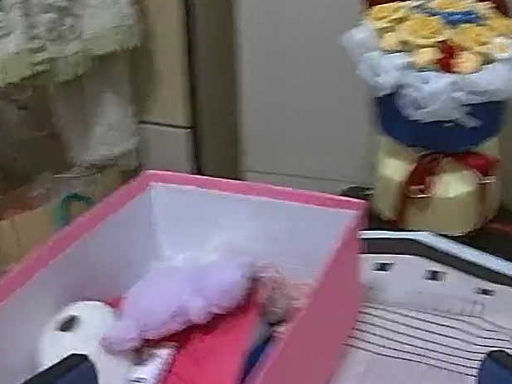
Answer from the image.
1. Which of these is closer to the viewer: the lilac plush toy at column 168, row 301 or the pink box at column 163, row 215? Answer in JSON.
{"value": "lilac plush toy"}
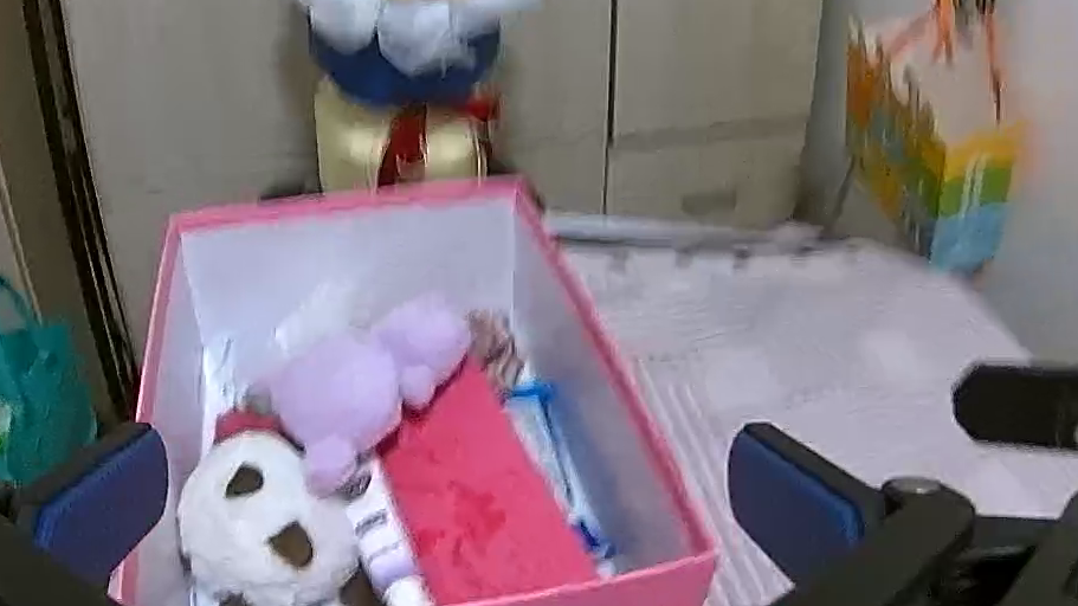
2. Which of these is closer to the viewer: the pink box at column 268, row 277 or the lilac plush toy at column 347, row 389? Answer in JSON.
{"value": "lilac plush toy"}
